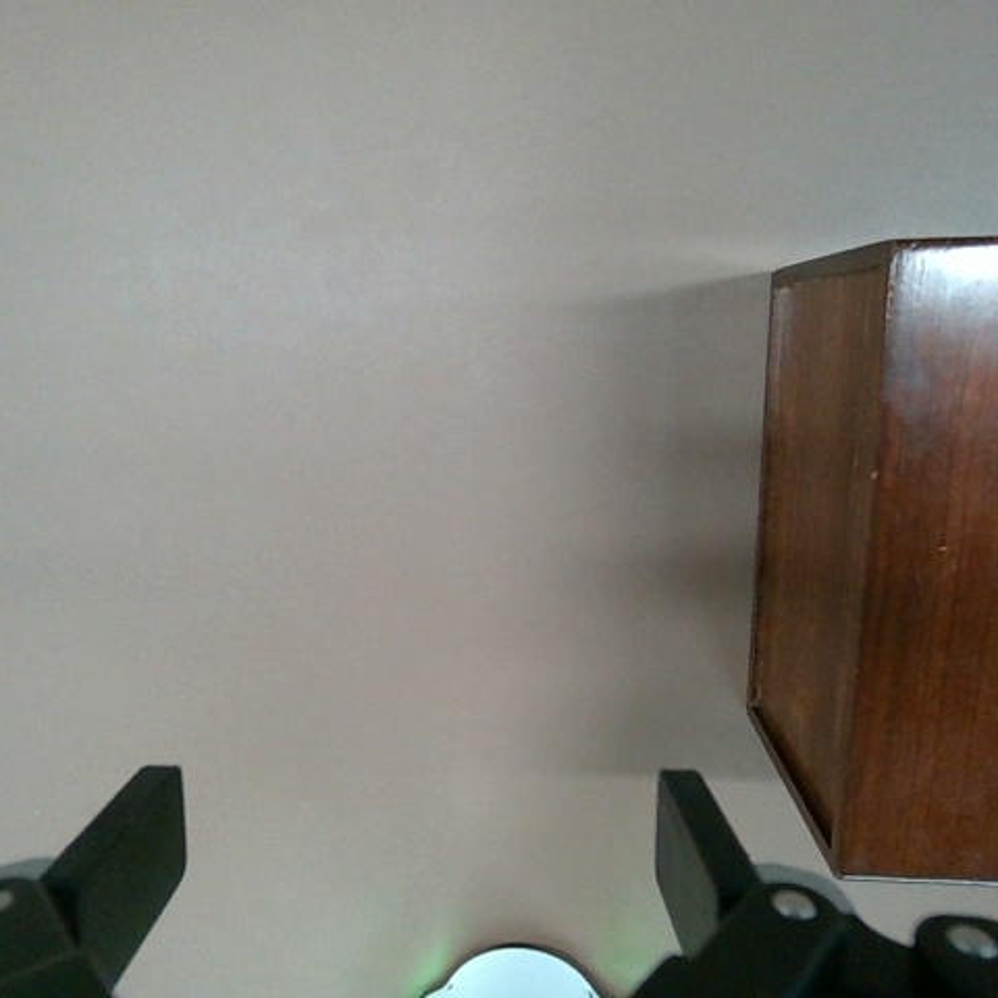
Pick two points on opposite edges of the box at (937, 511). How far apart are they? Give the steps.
Actual size ~ 33.8 cm
Endpoints: (937, 242), (937, 878)
Apparent size = 878 - 242 = 636 px
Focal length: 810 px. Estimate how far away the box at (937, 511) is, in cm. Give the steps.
Distance = focal length * actual size / apparent size = 810 * 33.8 / 636 = 43.0 cm
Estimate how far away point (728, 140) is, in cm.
56.7
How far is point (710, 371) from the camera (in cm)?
60.1
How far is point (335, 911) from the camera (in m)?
0.730
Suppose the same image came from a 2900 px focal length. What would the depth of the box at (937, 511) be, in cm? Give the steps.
Distance = focal length * actual size / apparent size = 2900 * 33.8 / 636 = 154.1 cm
